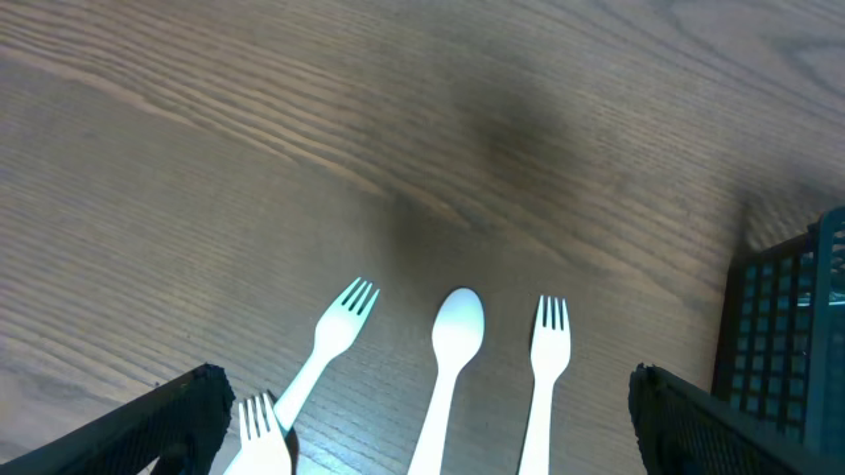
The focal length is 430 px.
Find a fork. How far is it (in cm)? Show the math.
Position in the image: (262, 446)
Opposite edges: (241, 445), (280, 432)
Apparent size = √((280 − 241)² + (445 − 432)²) = 41 px
Actual size ≈ 2.6 cm
Depth = focal length × actual size ÷ apparent size = 430 × 2.6 ÷ 41 = 27.3 cm
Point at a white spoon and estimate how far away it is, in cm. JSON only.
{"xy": [458, 323], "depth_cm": 28.4}
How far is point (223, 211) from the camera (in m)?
0.304
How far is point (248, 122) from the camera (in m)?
0.322
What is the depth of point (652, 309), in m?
0.303
